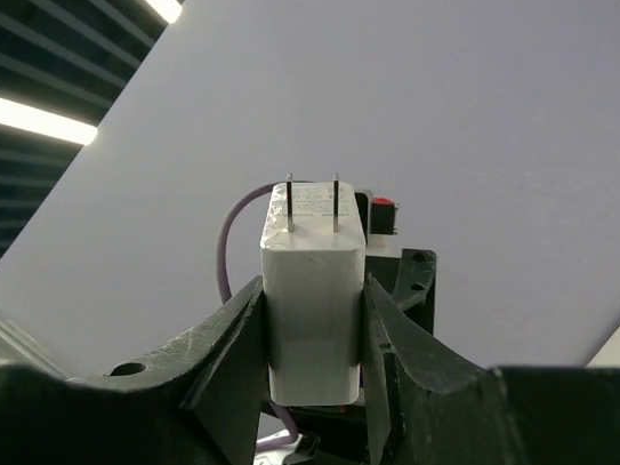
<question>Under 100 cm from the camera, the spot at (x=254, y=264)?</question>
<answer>Yes</answer>
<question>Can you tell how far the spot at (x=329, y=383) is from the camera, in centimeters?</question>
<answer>13.7</answer>
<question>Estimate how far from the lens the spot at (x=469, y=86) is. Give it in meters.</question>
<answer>0.685</answer>
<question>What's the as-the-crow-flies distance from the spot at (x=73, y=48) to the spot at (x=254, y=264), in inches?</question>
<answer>115.4</answer>
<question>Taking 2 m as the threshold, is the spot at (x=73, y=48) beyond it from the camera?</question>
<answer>Yes</answer>
